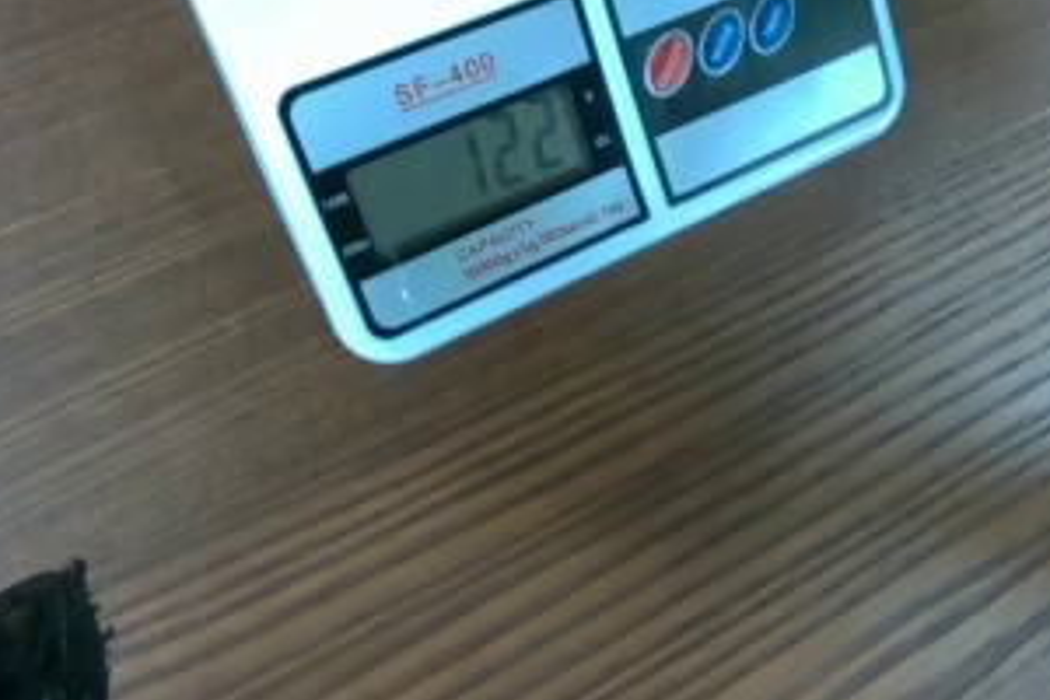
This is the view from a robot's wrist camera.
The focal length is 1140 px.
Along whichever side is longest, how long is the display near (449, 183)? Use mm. Around 50 mm
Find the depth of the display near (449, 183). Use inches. Around 9 in
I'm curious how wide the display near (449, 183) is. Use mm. Around 20 mm
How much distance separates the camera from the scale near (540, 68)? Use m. Around 0.24 m
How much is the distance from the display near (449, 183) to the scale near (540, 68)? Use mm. Around 31 mm
